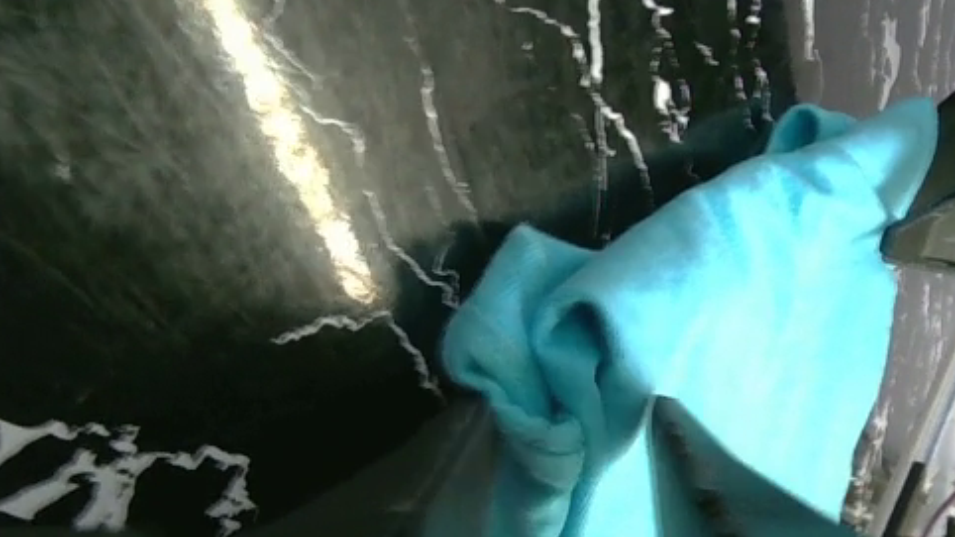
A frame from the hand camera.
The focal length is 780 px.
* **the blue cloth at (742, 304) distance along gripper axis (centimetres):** 3.7
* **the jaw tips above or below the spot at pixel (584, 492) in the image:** above
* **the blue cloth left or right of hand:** right
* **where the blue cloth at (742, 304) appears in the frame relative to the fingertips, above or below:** above
